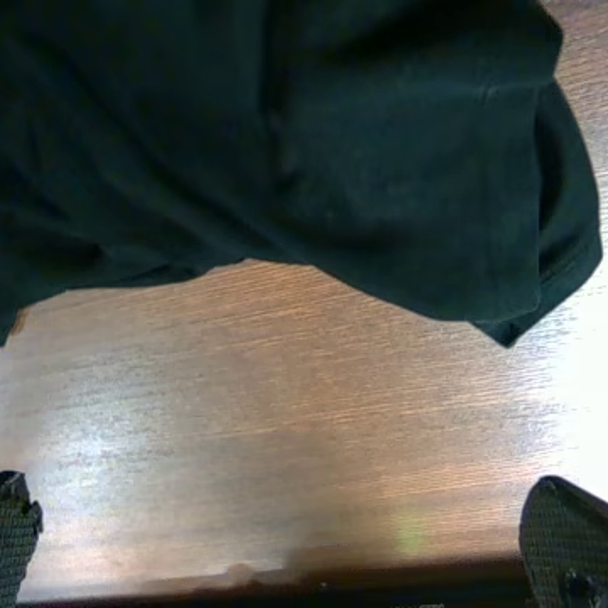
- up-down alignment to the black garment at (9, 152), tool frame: Up 2.5 cm
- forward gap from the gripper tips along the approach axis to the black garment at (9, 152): 21.2 cm
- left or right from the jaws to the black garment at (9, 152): Left
